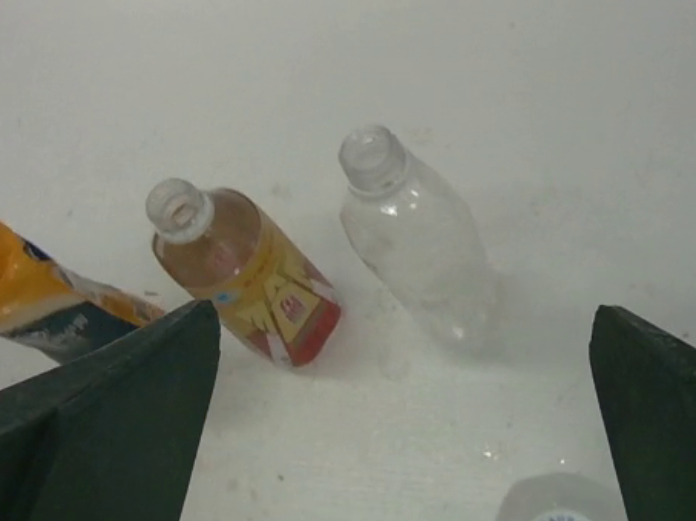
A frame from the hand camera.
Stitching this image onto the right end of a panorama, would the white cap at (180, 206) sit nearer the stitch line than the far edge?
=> yes
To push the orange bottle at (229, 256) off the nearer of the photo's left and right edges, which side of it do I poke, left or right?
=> right
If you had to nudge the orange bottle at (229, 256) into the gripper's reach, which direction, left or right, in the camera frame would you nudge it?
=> right
